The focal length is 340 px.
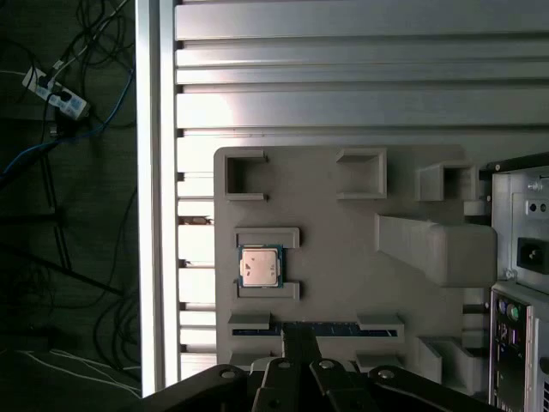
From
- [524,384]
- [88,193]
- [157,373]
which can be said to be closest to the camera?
[524,384]

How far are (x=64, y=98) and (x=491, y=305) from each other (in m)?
1.322

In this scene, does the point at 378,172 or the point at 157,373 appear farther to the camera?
the point at 157,373

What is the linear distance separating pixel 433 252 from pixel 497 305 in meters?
0.173

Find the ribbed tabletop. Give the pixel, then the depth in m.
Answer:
(343,85), 0.301 m

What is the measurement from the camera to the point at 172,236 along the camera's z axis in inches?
12.26

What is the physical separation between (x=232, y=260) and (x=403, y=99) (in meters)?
0.207

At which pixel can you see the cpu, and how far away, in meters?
[258, 266], 0.288 meters

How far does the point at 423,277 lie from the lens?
0.296 m

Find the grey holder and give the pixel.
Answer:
(378, 175)

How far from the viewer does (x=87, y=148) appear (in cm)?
116.3

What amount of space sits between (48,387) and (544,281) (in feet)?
5.017

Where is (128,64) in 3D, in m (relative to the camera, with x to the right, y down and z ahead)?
(-0.497, -0.496, 1.143)

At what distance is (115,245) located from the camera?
117.3cm

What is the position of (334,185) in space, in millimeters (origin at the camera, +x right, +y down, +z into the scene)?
(52, -22, 296)

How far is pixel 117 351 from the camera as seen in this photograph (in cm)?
119.4

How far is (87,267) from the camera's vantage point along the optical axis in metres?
1.183

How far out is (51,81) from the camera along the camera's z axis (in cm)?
113.1

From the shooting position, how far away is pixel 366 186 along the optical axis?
295 mm
